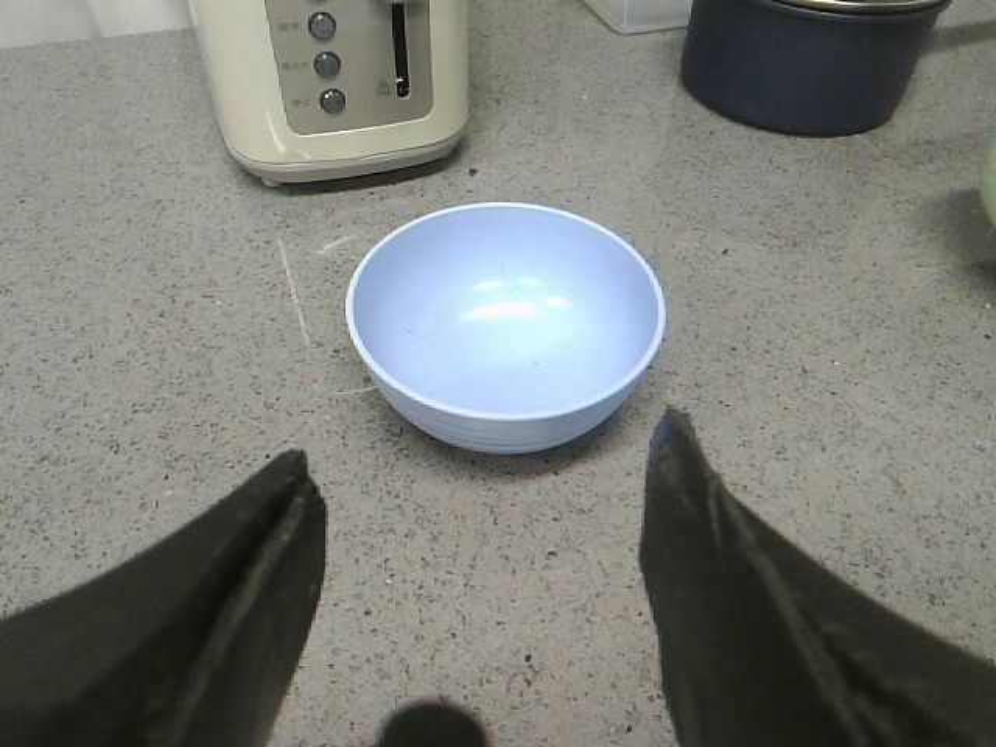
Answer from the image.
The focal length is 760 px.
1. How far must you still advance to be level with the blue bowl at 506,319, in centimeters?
25.8 centimeters
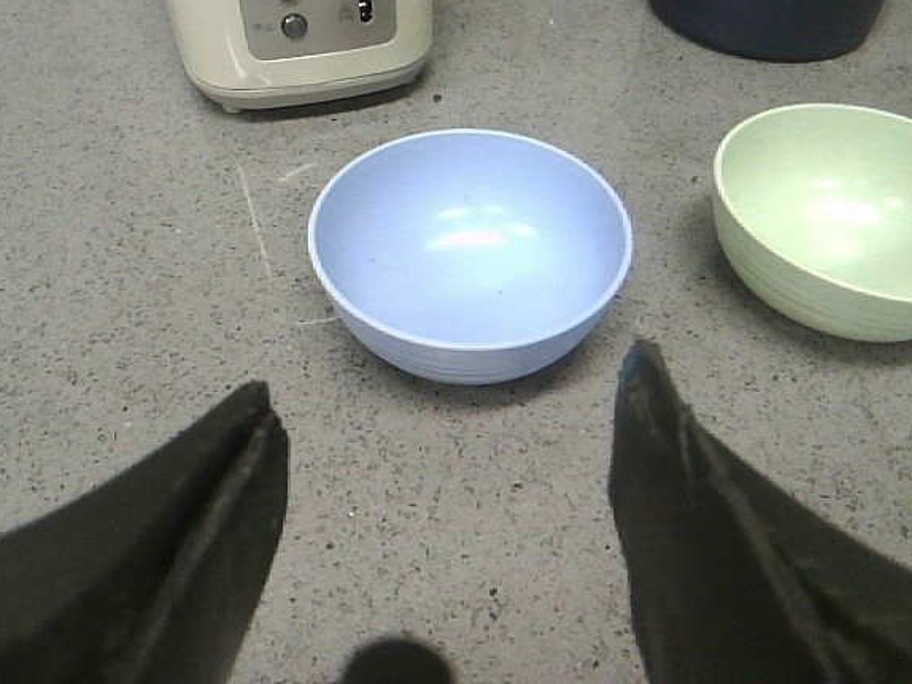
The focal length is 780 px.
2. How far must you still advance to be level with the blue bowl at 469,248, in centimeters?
25.9 centimeters
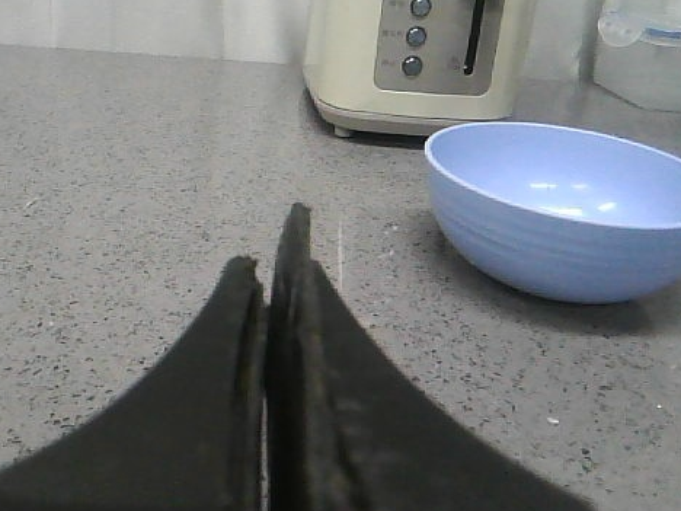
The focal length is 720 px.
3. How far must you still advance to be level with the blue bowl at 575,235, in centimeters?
15.6 centimeters
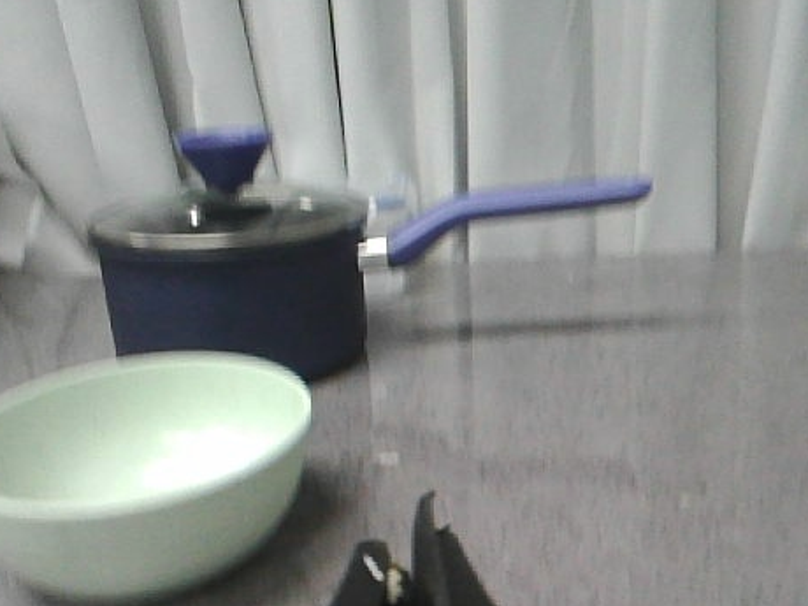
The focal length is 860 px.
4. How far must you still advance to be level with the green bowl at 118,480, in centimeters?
24.8 centimeters
